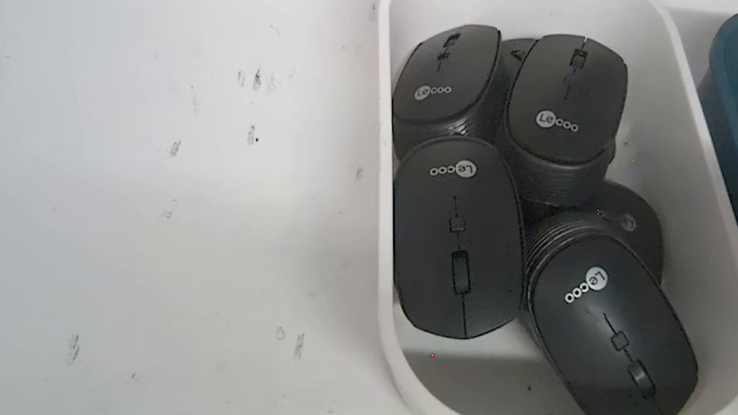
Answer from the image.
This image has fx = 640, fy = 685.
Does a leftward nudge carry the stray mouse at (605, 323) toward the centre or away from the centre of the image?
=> toward the centre
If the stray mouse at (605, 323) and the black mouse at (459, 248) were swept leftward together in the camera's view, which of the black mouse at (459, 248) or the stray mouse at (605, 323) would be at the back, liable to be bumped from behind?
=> the stray mouse
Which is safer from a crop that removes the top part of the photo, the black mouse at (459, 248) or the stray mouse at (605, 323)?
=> the stray mouse
